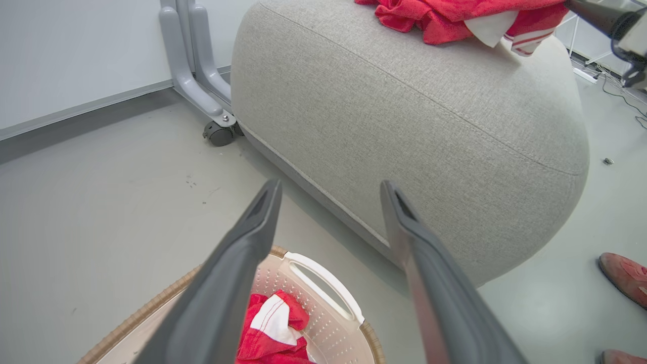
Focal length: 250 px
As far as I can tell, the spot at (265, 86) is 392mm from the camera.
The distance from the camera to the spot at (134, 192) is 462mm.
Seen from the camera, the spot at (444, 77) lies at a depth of 288mm.
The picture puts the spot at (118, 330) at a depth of 215mm.
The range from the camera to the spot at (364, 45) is 314mm.
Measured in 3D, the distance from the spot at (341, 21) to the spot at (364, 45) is 57mm.
